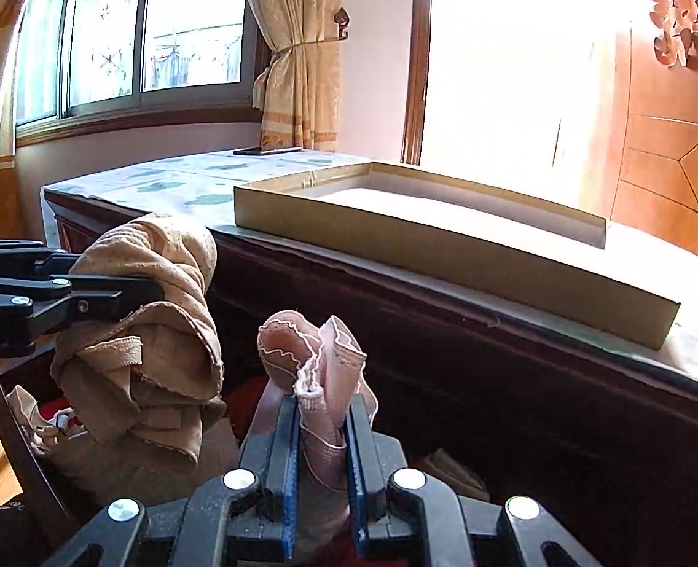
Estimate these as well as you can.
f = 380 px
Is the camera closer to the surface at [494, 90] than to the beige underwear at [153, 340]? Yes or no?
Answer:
No
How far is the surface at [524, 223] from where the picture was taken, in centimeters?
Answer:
37.6
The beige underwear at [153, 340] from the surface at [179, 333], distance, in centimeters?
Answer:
1.3
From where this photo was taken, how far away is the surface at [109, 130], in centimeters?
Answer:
126.8
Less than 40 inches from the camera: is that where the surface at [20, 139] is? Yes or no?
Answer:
No
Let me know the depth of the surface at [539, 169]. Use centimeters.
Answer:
129.7
